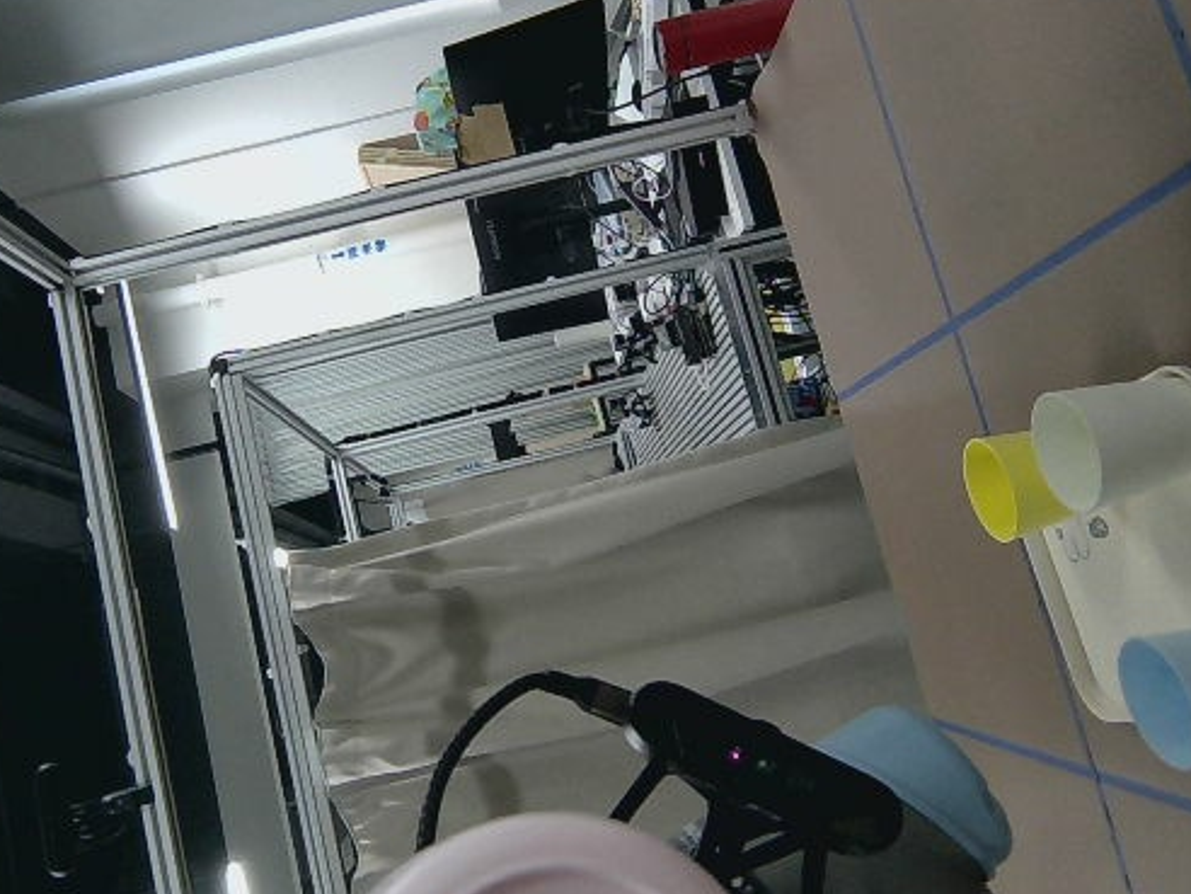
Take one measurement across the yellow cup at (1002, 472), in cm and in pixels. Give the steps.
Real size ≈ 6.9 cm
Edges: (986, 438), (1031, 529)
Apparent size = √((1031 - 986)² + (529 - 438)²) = 102 px
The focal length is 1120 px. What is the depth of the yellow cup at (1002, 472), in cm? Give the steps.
Depth = focal length × real size / apparent size = 1120 × 6.9 / 102 = 75.8 cm
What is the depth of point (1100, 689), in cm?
89.0
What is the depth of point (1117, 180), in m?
0.708
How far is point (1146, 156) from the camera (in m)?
0.672
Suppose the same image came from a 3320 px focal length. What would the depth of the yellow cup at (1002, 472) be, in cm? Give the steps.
Depth = focal length × real size / apparent size = 3320 × 6.9 / 102 = 224.6 cm
